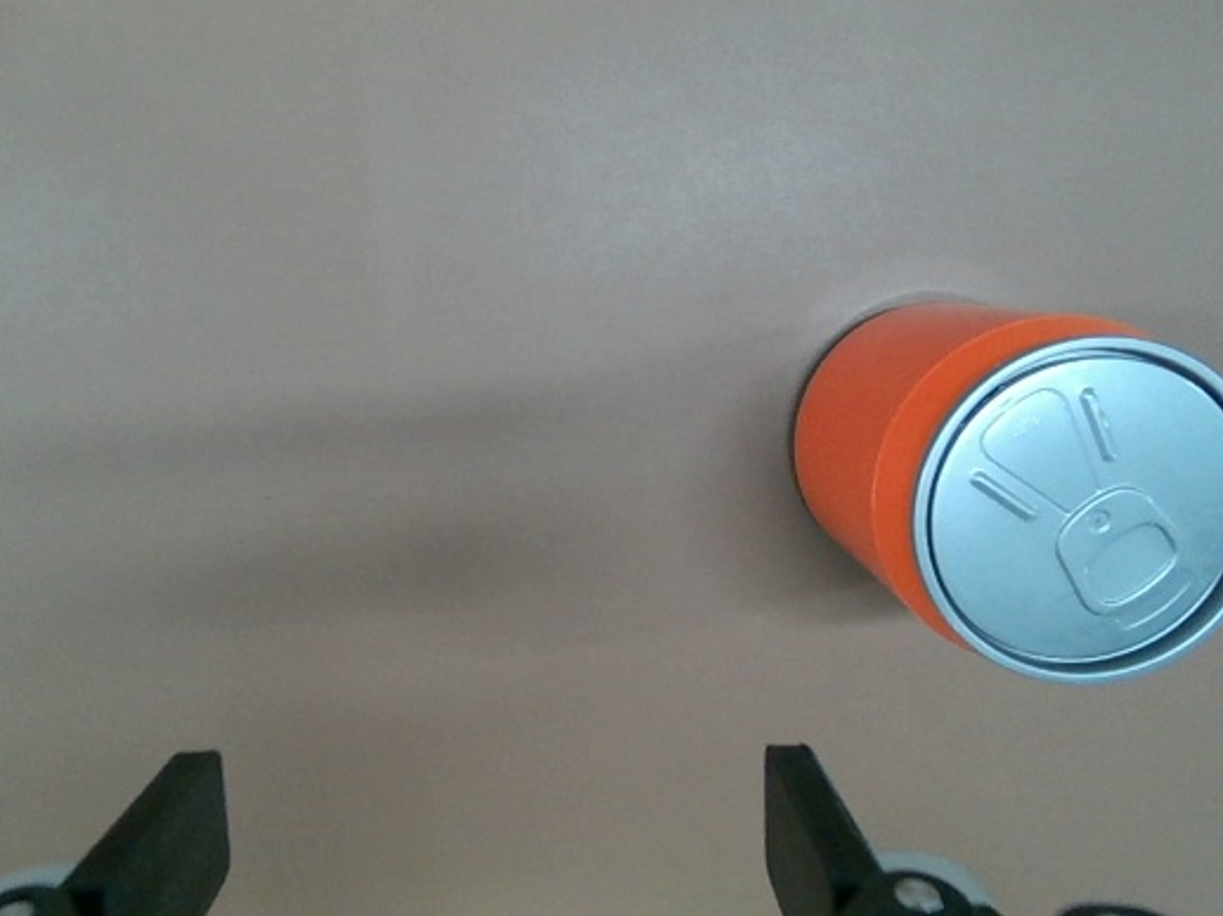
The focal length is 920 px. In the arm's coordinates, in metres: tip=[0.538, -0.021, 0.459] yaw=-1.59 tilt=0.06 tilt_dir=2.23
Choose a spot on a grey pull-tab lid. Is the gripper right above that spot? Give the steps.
Grey pull-tab lid: at (1096, 488)
Where the gripper would land: (566, 411)
Gap right in the picture ~ 0.250 m
Gap up in the picture ~ -0.012 m
Picture right, in the arm's axes = (cos(yaw), sin(yaw)) = (cos(-1.59), sin(-1.59)) = (-0.019, -1.000)
Picture up, in the arm's axes = (-sin(yaw), cos(yaw)) = (1.000, -0.019)
Move = gap right * picture right + gap up * picture up = 0.250 * (-0.019, -1.000) + (-0.012) * (1.000, -0.019) = (-0.017, -0.250) m
New position = tip + move = (0.538, -0.021) + (-0.017, -0.250) = (0.521, -0.271) m
Length of the move = sqrt((-0.017)**2 + (-0.250)**2) = 0.251 m
Lined up (within 0.02 m)? 0.251 >= 0.02, so no
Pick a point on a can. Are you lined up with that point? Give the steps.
Can: at (1049, 476)
Where the gripper would land: (566, 411)
Gap right in the picture ~ 0.228 m
Gap up in the picture ~ -0.006 m
Picture right, in the arm's axes = (cos(yaw), sin(yaw)) = (cos(-1.59), sin(-1.59)) = (-0.019, -1.000)
Picture up, in the arm's axes = (-sin(yaw), cos(yaw)) = (1.000, -0.019)
Move = gap right * picture right + gap up * picture up = 0.228 * (-0.019, -1.000) + (-0.006) * (1.000, -0.019) = (-0.010, -0.228) m
New position = tip + move = (0.538, -0.021) + (-0.010, -0.228) = (0.528, -0.249) m
Length of the move = sqrt((-0.010)**2 + (-0.228)**2) = 0.228 m
Lined up (within 0.02 m)? 0.228 >= 0.02, so no
